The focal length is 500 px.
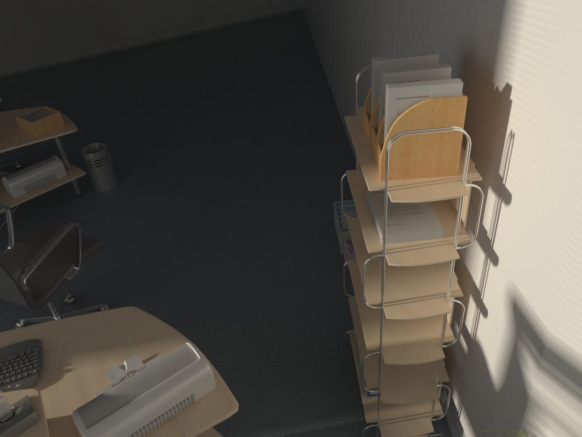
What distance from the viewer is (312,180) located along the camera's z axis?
4.28 metres

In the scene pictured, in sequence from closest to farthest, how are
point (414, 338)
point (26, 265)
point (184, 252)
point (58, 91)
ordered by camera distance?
point (414, 338) → point (26, 265) → point (184, 252) → point (58, 91)

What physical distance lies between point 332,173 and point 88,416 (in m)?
3.12

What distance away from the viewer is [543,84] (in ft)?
4.21

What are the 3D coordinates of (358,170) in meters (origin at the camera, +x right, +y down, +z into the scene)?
(0.29, -0.20, 2.15)

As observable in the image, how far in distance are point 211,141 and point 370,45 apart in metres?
2.12

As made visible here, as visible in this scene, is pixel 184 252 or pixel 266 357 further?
pixel 184 252

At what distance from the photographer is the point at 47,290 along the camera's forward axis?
8.65 feet

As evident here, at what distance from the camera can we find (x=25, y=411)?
1.53 m

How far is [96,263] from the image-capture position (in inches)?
141

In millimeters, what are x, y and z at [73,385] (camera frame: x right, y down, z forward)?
(-795, 608, 1837)

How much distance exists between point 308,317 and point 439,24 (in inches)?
69.1

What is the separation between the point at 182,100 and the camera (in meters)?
6.00

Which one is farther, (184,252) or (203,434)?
(184,252)

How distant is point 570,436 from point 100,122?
17.8ft

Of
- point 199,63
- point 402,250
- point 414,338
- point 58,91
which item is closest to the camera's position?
point 402,250

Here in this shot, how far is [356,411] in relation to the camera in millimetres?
2475

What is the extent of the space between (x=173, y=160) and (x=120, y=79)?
8.87 ft

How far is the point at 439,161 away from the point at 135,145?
414cm

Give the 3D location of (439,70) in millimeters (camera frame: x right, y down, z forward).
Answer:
(450, -450, 1533)

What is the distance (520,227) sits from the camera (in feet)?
4.90

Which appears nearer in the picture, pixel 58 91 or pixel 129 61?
pixel 58 91

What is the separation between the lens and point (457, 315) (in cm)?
217
